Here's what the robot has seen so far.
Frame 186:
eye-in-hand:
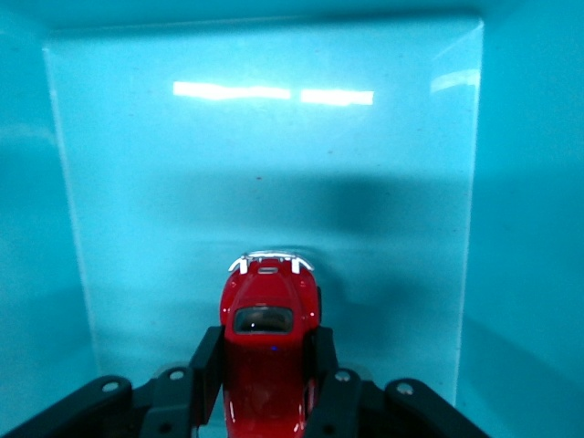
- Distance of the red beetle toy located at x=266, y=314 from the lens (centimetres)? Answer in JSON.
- {"result_cm": 14.0}
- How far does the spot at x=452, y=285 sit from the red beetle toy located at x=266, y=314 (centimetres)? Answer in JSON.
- {"result_cm": 11.0}
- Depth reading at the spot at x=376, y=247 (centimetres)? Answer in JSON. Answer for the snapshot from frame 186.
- {"result_cm": 19.0}
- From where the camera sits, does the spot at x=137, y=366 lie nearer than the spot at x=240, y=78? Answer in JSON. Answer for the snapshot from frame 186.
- {"result": false}
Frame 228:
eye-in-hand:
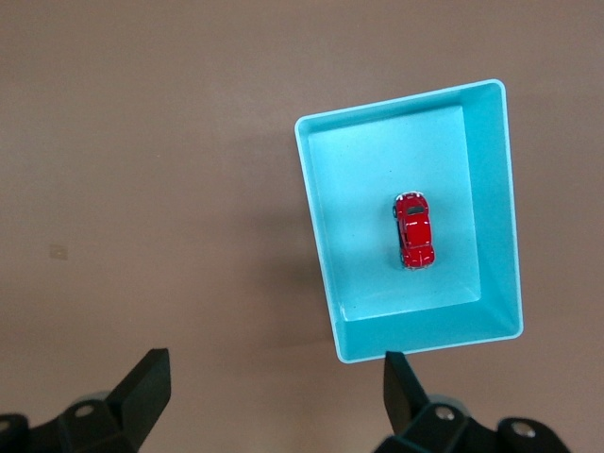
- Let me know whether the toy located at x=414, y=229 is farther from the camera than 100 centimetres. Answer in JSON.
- {"result": false}
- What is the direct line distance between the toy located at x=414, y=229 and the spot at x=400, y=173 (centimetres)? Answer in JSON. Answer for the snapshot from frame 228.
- {"result_cm": 8.7}
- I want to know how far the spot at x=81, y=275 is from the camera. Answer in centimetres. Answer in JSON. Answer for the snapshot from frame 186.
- {"result_cm": 20.5}
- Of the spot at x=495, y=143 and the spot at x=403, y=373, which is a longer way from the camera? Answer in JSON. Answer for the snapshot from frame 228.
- {"result": "spot at x=495, y=143"}
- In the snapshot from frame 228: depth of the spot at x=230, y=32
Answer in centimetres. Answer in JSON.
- {"result_cm": 49.5}
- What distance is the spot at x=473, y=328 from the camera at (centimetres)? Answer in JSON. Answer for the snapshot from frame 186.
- {"result_cm": 18.2}
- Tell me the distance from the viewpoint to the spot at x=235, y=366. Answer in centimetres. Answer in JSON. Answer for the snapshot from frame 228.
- {"result_cm": 59.2}
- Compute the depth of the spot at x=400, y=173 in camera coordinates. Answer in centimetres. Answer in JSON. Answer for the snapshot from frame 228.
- {"result_cm": 52.6}
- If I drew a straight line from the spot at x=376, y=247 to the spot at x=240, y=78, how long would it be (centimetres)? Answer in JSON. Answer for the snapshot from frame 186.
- {"result_cm": 11.2}
